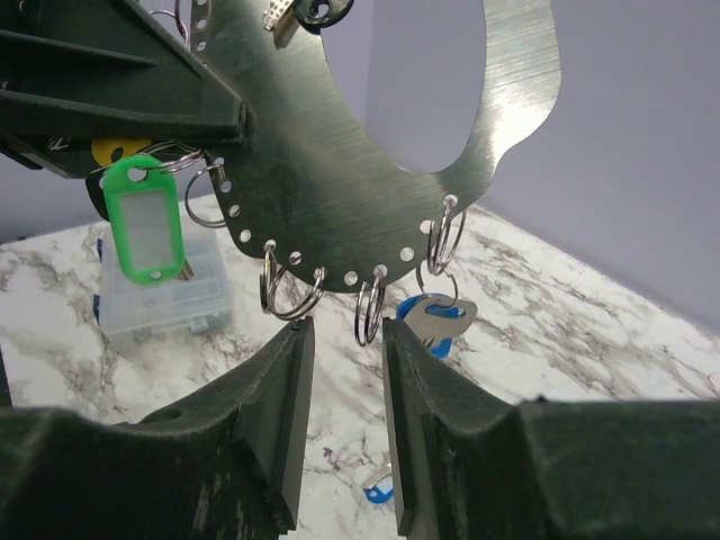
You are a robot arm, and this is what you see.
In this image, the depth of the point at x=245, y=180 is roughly 144 millimeters.
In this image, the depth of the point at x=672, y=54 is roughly 516 millimeters.
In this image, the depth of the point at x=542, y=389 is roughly 467 millimeters.
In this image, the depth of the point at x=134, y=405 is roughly 413 millimeters.
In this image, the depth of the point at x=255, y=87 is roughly 148 millimeters.
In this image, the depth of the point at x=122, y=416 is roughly 402 millimeters.
